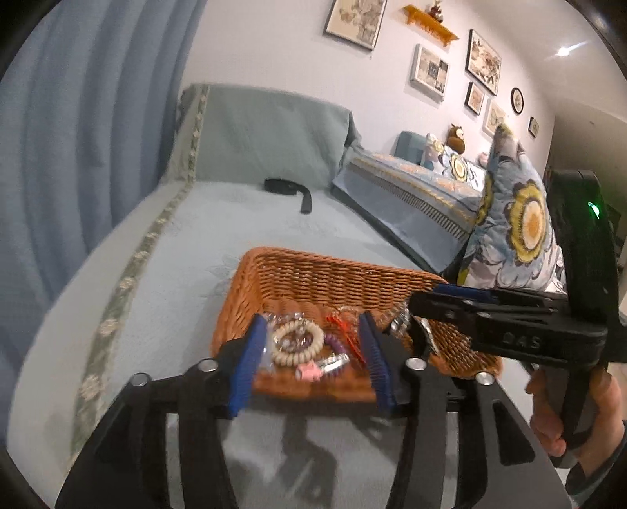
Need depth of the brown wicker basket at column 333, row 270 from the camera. The brown wicker basket at column 333, row 270 sits about 31.2 cm away.
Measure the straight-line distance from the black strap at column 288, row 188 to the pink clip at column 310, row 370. My estimate is 81.7 cm.
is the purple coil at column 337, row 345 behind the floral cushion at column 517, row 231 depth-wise No
